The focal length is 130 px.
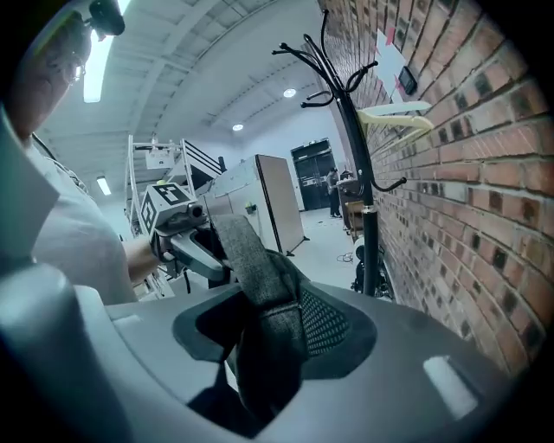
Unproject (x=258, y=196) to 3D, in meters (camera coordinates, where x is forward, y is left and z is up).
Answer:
(2.113, 0.313, 0.386)

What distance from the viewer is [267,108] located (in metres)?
5.024

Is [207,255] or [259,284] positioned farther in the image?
[207,255]

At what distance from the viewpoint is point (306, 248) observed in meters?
2.480

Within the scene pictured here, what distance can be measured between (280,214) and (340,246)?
125.4 cm

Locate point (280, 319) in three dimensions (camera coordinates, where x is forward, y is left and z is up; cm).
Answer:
(8.9, -0.3, -7.9)

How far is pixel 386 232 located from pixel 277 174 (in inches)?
74.99

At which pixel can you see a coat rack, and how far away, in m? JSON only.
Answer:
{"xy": [358, 156], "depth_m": 0.338}

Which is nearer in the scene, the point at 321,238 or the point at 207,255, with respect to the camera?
the point at 207,255

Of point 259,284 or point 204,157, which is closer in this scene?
point 259,284

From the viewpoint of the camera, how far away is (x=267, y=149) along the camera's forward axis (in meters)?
5.534

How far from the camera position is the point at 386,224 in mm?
1116

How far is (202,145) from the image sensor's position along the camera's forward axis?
4240 millimetres

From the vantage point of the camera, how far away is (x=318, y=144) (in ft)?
15.654

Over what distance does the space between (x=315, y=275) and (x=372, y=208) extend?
1.549 m

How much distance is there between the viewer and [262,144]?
5.530 m

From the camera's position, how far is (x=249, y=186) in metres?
2.146

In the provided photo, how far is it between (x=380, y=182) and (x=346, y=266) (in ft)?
3.852
